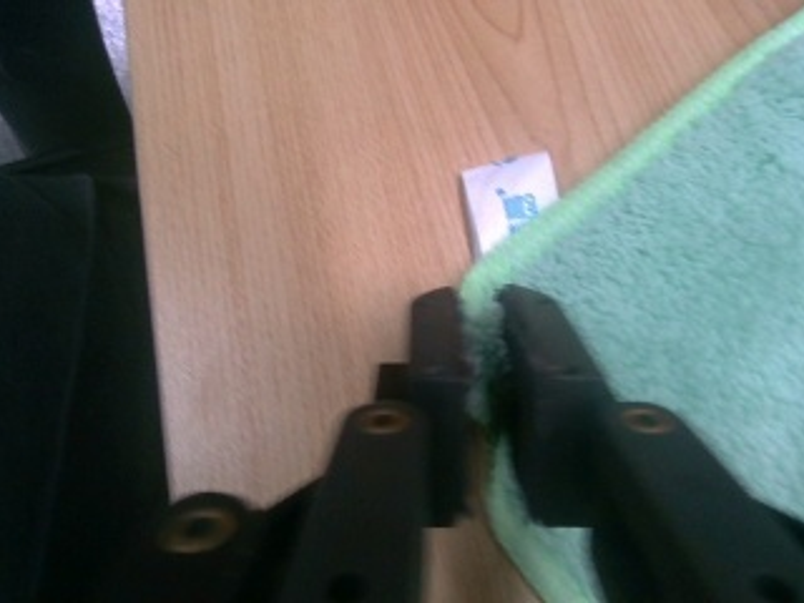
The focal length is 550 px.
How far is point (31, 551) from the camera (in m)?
0.117
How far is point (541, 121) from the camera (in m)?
0.136
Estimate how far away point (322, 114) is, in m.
0.136
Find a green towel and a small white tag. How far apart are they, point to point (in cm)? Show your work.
Green towel: pixel (747, 260), depth ~ 10.3 cm
Small white tag: pixel (511, 187), depth ~ 12.9 cm
Difference across the image ~ 4.5 cm
Depth difference = 12.9 - 10.3 = 2.6 cm
Distance = sqrt(difference across the image**2 + depth difference**2) = sqrt(4.5**2 + 2.6**2) = 5.2 cm
